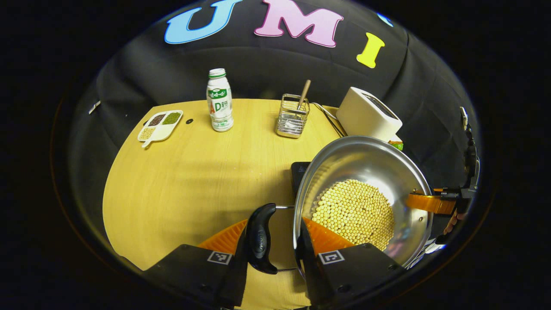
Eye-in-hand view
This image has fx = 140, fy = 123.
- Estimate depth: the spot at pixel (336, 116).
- It's roughly 49.2 cm from the lens.
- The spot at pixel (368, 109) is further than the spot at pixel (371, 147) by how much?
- By about 11.9 cm.
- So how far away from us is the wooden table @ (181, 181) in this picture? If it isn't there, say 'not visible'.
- I'd estimate 26.3 cm.
